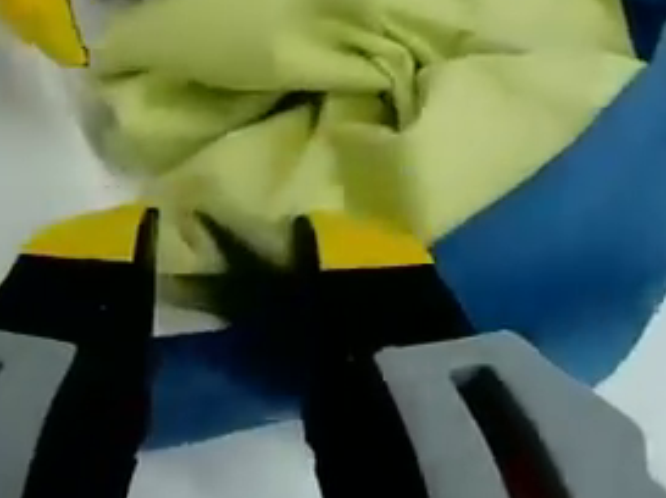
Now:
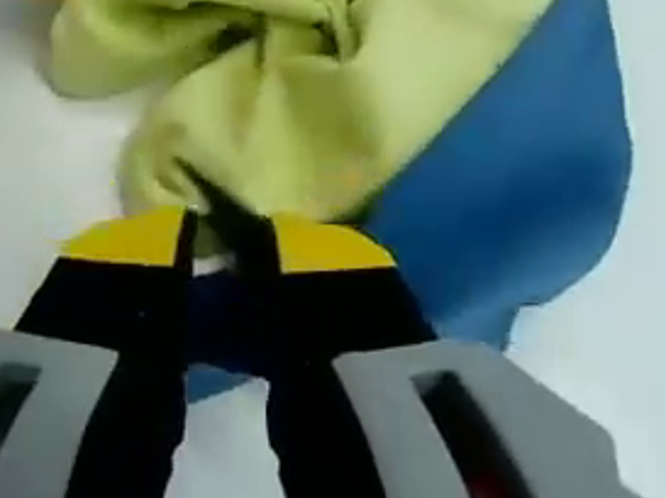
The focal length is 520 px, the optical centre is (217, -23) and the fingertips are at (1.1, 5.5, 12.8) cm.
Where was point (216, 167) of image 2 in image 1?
[240, 224]
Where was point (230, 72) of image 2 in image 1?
[277, 133]
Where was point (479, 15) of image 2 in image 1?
[546, 95]
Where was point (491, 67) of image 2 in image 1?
[549, 150]
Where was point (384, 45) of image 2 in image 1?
[440, 118]
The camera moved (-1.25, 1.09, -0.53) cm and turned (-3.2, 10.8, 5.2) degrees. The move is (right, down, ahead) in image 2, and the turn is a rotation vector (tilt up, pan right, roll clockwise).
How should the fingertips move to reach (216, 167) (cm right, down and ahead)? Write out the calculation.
In image 1: (240, 224)
Lens distortion: too large to triangulate
Depth ≈ 13.2 cm
Right of the camera ≈ 0.0 cm
Down from the camera ≈ 5.1 cm
From the fingertips = (right, down, depth) - fingertips = (0.0, 5.1, 13.2) - (1.1, 5.5, 12.8) = (-1.1, -0.4, 0.4) cm
Between the fingers? yes
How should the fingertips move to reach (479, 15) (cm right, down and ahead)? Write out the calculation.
In image 1: (546, 95)
Lens distortion: too large to triangulate
Depth ≈ 15.0 cm
Right of the camera ≈ 8.3 cm
Down from the camera ≈ 1.2 cm
From the fingertips = (right, down, depth) - fingertips = (8.3, 1.2, 15.0) - (1.1, 5.5, 12.8) = (7.2, -4.3, 2.2) cm
Between the fingers? no
